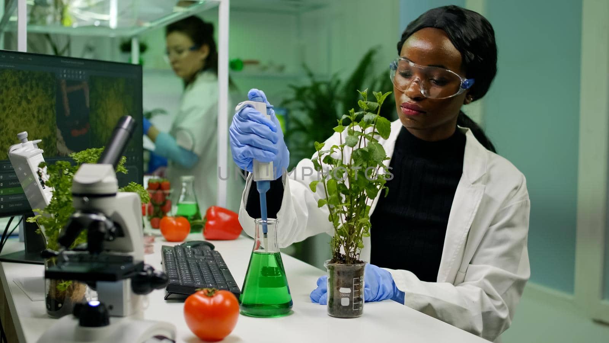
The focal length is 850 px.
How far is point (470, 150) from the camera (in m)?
1.849
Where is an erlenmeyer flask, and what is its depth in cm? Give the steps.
Position in the image: (266, 277)
Endpoints: (265, 316), (267, 220)
Span in the image = √((267 - 265)² + (316 - 220)²) = 96 px
True span ≈ 15.0 cm
Depth = focal length × true span / span in the image = 850 × 15.0 / 96 = 132.8 cm
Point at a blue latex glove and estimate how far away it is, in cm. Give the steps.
Position in the image: (371, 287)
Endpoints: (311, 292), (401, 291)
Span in the image = √((401 - 311)² + (292 - 291)²) = 90 px
True span ≈ 15.4 cm
Depth = focal length × true span / span in the image = 850 × 15.4 / 90 = 145.4 cm
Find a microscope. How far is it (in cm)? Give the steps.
Position in the image: (106, 257)
Endpoints: (108, 341), (120, 117)
Span in the image = √((120 - 108)² + (341 - 117)²) = 224 px
True span ≈ 29.2 cm
Depth = focal length × true span / span in the image = 850 × 29.2 / 224 = 110.8 cm
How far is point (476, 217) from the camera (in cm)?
174.5
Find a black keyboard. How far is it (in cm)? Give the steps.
Position in the image: (195, 270)
Endpoints: (163, 263), (236, 282)
Span in the image = √((236 - 163)² + (282 - 263)²) = 75 px
True span ≈ 13.6 cm
Depth = focal length × true span / span in the image = 850 × 13.6 / 75 = 154.1 cm
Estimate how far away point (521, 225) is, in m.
1.721
